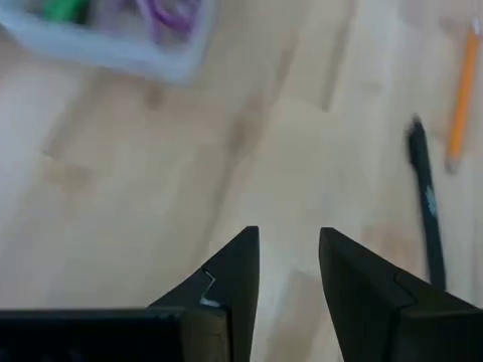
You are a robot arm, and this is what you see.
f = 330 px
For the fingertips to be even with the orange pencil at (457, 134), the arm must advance 6.9 in.
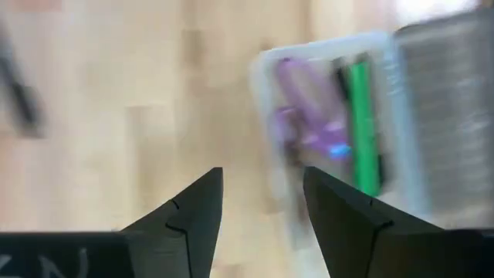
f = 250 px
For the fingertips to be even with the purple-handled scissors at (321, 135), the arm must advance 4.8 in.
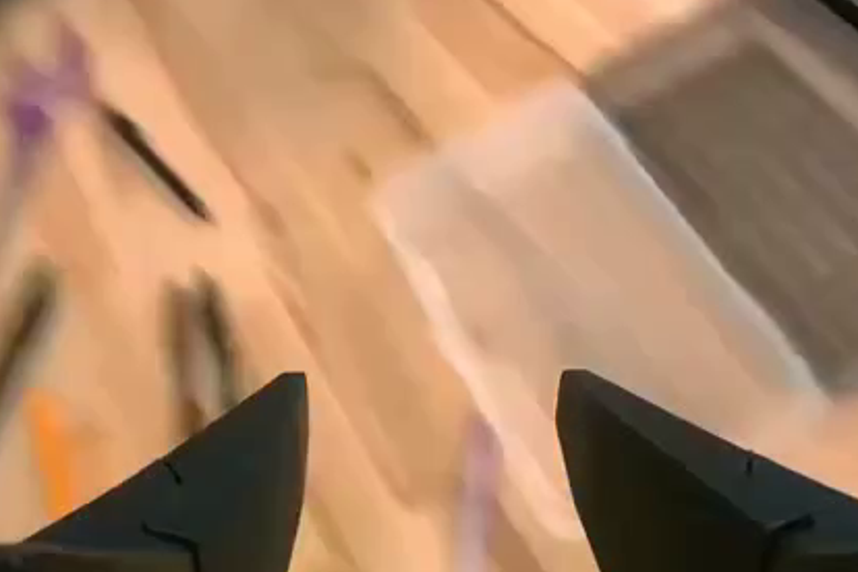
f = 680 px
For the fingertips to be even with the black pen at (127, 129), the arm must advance 15.5 in.
